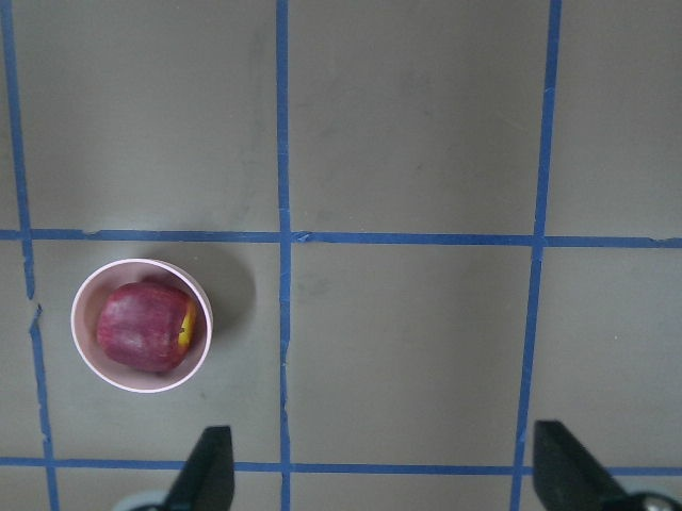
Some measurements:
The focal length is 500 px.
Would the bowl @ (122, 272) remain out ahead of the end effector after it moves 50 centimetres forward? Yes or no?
No
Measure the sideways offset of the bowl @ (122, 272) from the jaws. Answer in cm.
21.5 left
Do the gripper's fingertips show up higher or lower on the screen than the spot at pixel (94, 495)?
Higher
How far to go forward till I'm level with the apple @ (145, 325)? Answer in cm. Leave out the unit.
24.5
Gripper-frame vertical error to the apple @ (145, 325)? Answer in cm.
2.4 down
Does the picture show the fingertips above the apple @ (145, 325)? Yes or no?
No
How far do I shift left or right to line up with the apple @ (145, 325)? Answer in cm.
17.8 left
